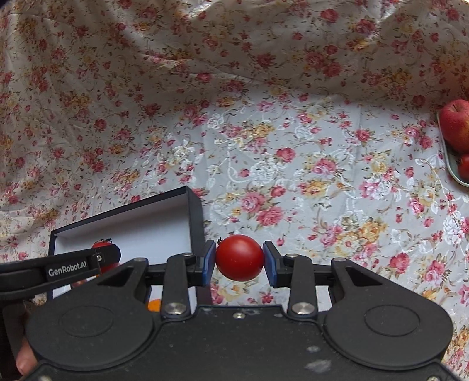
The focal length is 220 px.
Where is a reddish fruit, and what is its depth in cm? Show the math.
Position in the image: (240, 257)
Opposite edges: (239, 234), (239, 281)
Size in the image = 281 - 234 = 47 px
Actual size: about 2.7 cm
Depth = focal length * actual size / size in the image = 220 * 2.7 / 47 = 12.6 cm
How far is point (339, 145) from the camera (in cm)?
25.5
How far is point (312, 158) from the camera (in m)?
0.26
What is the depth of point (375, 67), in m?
0.23
